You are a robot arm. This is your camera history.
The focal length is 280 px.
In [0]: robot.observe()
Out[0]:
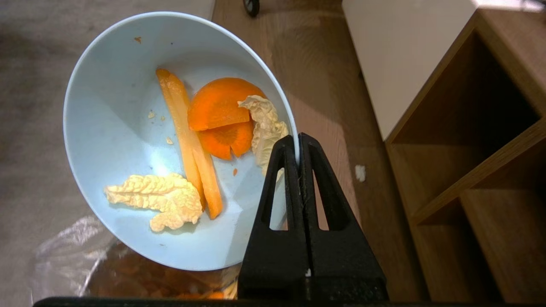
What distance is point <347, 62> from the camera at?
approx. 100.1 centimeters
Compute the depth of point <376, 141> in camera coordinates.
approx. 78.7 centimeters
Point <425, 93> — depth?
approx. 48.0 centimeters
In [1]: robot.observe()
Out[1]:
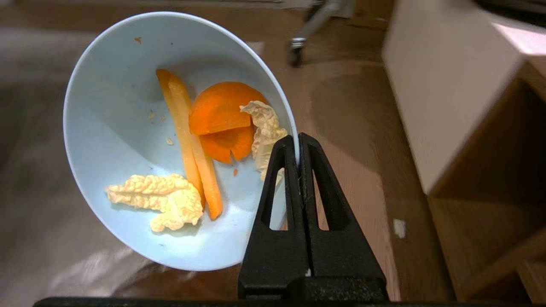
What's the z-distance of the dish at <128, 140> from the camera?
approx. 25.7 centimeters
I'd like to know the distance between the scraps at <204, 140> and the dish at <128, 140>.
approx. 7.3 centimeters
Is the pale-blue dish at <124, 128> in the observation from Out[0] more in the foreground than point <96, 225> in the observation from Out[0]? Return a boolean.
true
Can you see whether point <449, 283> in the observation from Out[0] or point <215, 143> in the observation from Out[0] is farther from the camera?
point <449, 283> in the observation from Out[0]
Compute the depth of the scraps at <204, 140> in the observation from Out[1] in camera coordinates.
approx. 25.7 centimeters
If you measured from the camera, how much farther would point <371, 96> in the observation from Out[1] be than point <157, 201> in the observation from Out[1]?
approx. 78.2 centimeters
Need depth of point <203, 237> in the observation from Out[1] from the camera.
approx. 24.8 centimeters
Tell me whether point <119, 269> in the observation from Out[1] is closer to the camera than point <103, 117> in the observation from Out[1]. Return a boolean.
false
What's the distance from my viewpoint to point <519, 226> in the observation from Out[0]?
approx. 34.8 centimeters
